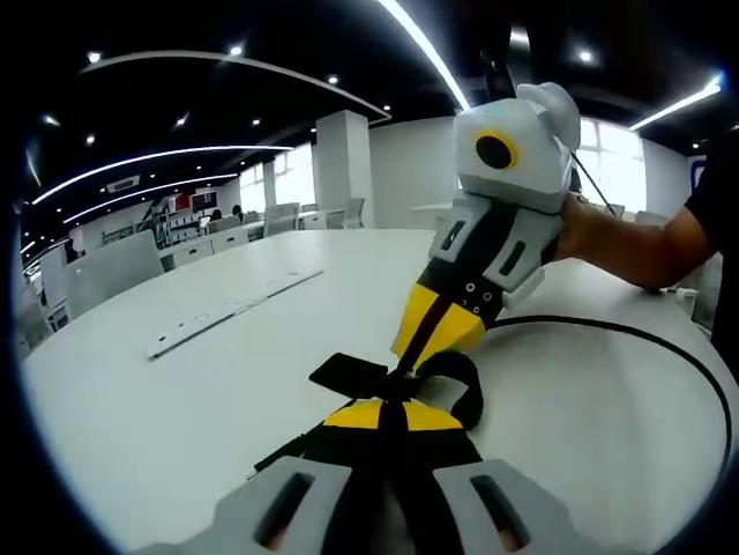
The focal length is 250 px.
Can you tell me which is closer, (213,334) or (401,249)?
(213,334)

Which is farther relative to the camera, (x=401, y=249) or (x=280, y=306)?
(x=401, y=249)

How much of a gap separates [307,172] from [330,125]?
1.581 meters

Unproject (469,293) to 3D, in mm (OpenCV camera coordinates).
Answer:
(48, 5, 135)

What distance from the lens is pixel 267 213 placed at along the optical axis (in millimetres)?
2169

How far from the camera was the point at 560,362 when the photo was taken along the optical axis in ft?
0.450

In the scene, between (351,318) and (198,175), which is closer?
(351,318)

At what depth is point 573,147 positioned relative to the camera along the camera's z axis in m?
0.101

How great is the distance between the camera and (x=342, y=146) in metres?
3.835

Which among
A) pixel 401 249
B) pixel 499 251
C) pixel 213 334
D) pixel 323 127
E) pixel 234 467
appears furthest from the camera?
pixel 323 127

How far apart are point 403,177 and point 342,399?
5.280 meters

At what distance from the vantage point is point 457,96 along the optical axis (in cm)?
284.9

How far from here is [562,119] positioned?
0.290 feet

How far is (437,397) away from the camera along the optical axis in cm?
13.0

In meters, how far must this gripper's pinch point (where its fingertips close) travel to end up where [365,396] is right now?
0.019

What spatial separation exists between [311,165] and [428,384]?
19.388 feet

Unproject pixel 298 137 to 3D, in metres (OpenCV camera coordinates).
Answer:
(-2.020, -3.407, 4.634)

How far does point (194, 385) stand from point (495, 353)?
0.765 ft

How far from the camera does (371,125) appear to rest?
4.752 metres

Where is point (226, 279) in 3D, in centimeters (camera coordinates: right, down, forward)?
(-30.2, -1.0, 39.2)

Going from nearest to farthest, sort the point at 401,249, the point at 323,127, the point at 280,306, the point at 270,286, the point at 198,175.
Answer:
the point at 280,306 < the point at 270,286 < the point at 401,249 < the point at 323,127 < the point at 198,175

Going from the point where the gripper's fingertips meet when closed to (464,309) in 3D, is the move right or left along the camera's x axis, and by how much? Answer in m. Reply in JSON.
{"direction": "right", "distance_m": 0.047}

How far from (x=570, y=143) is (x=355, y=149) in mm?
4594

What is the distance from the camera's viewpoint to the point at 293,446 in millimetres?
93

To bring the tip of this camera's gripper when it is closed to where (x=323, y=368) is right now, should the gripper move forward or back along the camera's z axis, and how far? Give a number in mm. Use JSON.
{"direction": "forward", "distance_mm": 36}

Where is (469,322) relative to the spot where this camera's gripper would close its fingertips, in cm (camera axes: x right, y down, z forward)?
(4.8, -3.0, 0.2)

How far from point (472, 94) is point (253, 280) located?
14.521 ft
